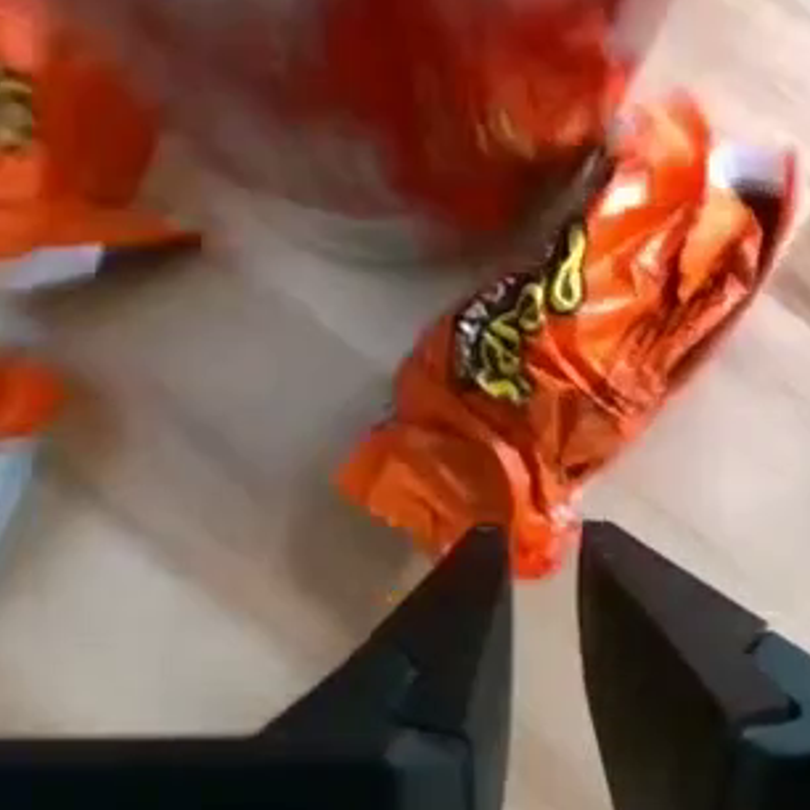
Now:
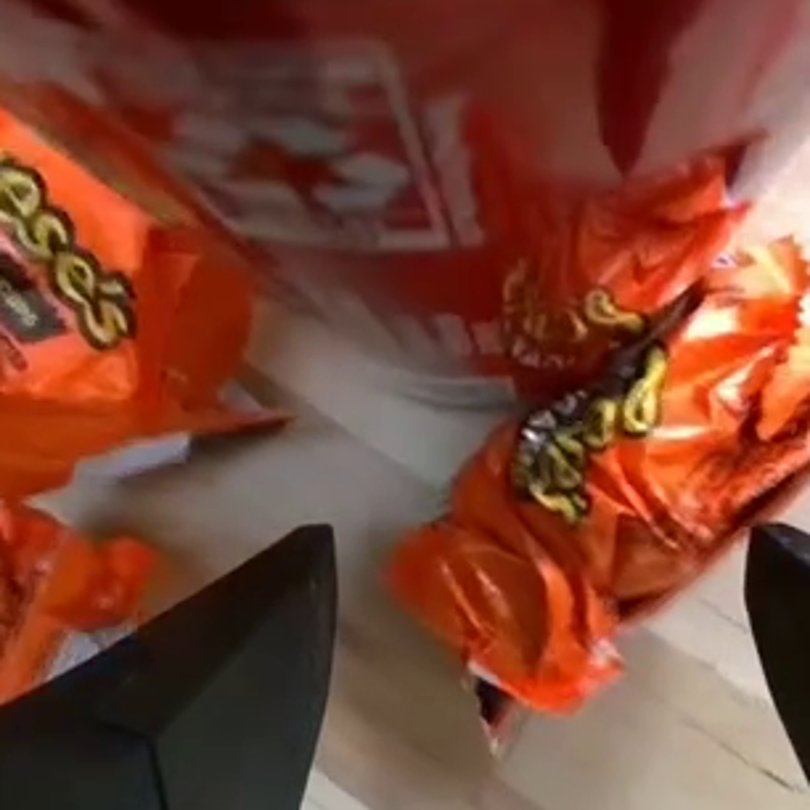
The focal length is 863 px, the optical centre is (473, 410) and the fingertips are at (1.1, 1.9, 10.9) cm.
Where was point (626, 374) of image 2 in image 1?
[549, 254]
